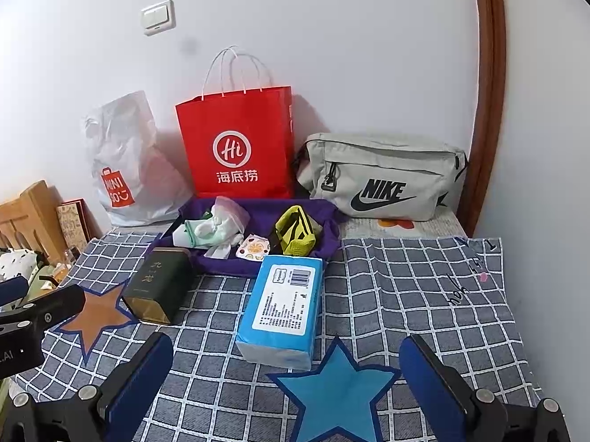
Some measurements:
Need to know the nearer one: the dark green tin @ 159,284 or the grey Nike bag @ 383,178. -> the dark green tin
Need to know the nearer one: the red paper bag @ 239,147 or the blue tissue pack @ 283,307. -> the blue tissue pack
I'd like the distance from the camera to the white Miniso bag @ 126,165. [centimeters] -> Its depth is about 49.0 centimeters.
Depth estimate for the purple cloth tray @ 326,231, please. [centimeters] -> Maybe 49.9 centimeters.
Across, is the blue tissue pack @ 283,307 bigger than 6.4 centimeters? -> Yes.
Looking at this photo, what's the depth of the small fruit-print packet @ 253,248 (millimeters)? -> Around 507 millimeters.
